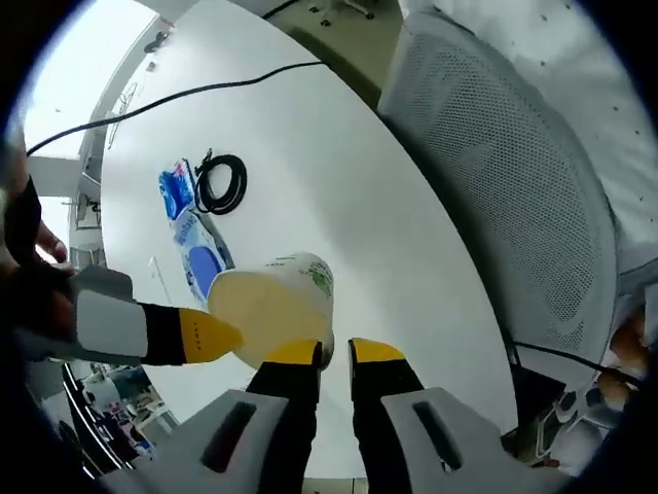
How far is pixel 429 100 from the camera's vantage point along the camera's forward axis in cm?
17.2

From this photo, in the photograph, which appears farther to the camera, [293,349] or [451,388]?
[451,388]

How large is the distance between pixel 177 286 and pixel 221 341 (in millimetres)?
417

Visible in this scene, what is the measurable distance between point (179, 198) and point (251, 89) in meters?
0.253

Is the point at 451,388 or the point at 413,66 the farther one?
the point at 451,388

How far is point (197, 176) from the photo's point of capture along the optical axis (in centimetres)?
32.9

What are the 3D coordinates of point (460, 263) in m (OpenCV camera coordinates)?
(0.156, 0.024, 0.238)

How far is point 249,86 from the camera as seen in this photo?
0.307m

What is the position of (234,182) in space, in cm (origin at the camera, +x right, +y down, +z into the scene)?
(-15.9, -9.8, 30.7)

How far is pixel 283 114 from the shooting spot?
29.0 cm

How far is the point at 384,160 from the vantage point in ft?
0.841

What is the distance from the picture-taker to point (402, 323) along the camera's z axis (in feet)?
0.855

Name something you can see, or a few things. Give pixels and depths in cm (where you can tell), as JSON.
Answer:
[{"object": "pale yellow cup", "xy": [277, 309]}, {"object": "white worktop", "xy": [339, 185], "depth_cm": 27.4}, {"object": "blue packet", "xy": [193, 237], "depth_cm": 33.8}, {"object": "coiled black cable", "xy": [221, 183]}, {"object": "grey mesh chair", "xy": [514, 196]}]

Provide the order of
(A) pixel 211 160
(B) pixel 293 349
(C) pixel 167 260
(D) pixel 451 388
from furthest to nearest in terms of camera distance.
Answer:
(C) pixel 167 260
(A) pixel 211 160
(D) pixel 451 388
(B) pixel 293 349

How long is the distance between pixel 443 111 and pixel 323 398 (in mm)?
435

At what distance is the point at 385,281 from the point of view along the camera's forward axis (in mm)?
265

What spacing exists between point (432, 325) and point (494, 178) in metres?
0.194

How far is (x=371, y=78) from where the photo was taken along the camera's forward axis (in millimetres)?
947
